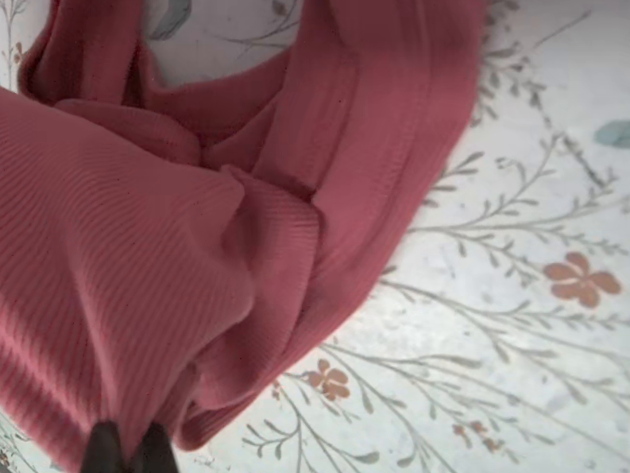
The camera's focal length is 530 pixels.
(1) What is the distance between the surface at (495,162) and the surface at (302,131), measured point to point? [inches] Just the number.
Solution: 2.0
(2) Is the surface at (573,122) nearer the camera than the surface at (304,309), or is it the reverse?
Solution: surface at (573,122)
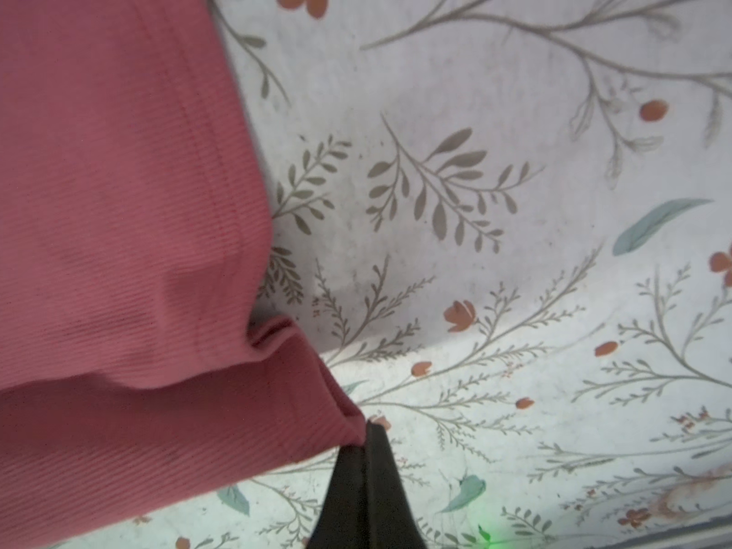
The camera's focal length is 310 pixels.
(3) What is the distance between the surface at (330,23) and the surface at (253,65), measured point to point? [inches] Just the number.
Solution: 0.9
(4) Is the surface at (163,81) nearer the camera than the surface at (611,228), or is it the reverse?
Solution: surface at (163,81)
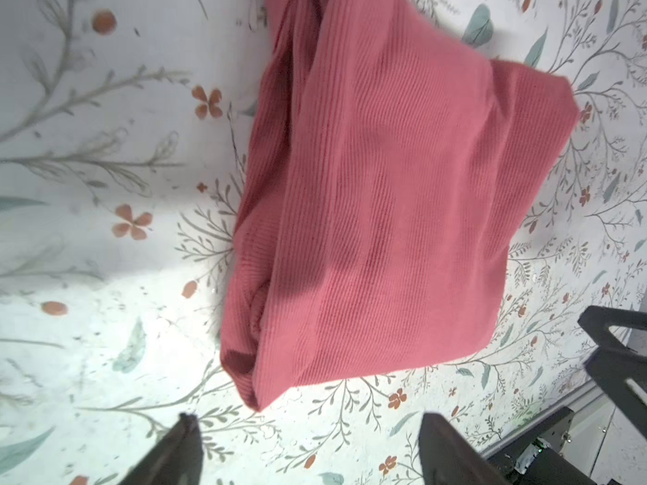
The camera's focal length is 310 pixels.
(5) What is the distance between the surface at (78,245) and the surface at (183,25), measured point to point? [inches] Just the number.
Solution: 3.3
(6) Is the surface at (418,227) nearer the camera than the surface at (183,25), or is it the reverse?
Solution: surface at (183,25)
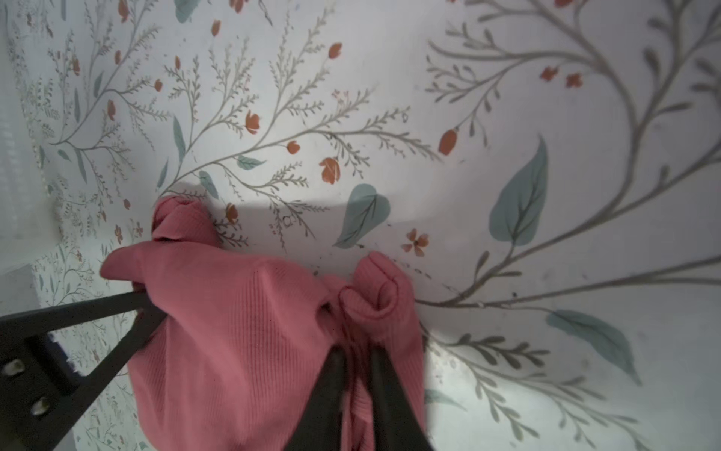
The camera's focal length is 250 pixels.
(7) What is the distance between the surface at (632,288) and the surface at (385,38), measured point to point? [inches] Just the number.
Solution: 4.5
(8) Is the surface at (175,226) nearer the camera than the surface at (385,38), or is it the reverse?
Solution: surface at (385,38)
